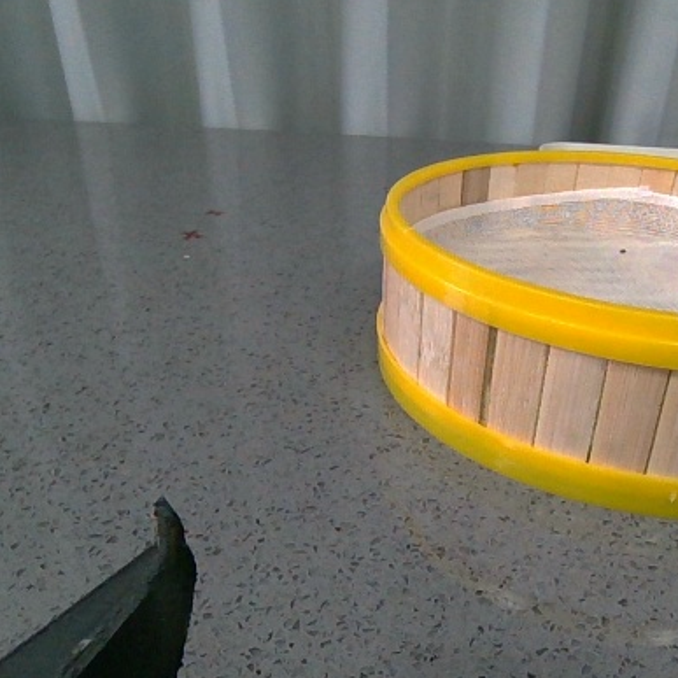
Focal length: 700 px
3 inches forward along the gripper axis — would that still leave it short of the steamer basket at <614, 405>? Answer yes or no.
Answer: yes
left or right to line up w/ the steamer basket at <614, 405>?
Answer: right
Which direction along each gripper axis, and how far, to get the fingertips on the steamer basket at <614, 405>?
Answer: right by 1.9 inches, down by 1.3 inches, forward by 4.0 inches
